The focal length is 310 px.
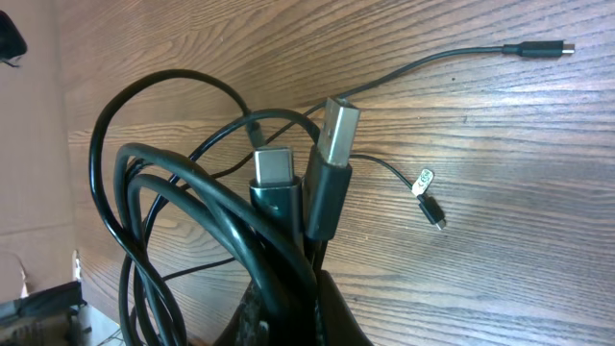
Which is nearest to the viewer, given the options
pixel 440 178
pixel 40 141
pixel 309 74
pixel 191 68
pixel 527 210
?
pixel 527 210

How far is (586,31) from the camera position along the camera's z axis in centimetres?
20.4

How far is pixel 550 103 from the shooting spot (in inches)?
8.55

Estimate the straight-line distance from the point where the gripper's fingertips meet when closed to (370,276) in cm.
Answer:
23.7

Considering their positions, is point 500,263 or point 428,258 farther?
point 428,258

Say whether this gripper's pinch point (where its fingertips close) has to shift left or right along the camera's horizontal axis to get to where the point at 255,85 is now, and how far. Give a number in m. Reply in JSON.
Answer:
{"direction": "left", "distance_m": 0.060}

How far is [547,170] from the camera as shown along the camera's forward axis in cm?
22.2

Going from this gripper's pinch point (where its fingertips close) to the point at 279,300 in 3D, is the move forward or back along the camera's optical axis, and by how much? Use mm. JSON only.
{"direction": "back", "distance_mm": 21}

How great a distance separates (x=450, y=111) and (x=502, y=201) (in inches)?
3.21

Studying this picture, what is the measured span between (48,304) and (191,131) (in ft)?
12.125

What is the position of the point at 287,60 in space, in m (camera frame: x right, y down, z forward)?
(-0.019, -0.125, 0.348)

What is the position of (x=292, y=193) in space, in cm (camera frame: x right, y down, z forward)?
(-0.3, 0.6, 7.9)

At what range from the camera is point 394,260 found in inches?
11.61

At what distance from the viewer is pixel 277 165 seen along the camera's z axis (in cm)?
7.9

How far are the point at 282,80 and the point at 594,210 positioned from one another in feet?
0.970

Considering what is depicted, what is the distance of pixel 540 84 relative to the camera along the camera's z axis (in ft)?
0.720

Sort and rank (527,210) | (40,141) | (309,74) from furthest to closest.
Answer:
(40,141) > (309,74) > (527,210)

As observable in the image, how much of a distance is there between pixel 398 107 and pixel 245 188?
0.717ft

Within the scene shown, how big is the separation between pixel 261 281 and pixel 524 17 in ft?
0.859

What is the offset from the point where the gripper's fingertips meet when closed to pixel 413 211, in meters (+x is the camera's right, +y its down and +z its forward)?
(0.098, 0.002, 0.186)

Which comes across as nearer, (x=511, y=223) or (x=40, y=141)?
(x=511, y=223)

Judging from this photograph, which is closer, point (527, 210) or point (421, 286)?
point (527, 210)

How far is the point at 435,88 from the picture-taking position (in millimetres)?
261

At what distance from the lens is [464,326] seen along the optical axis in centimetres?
26.3

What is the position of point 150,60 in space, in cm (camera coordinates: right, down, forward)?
(-25.6, -18.5, 51.4)

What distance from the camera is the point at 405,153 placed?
281mm

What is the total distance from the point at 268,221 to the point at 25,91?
907mm
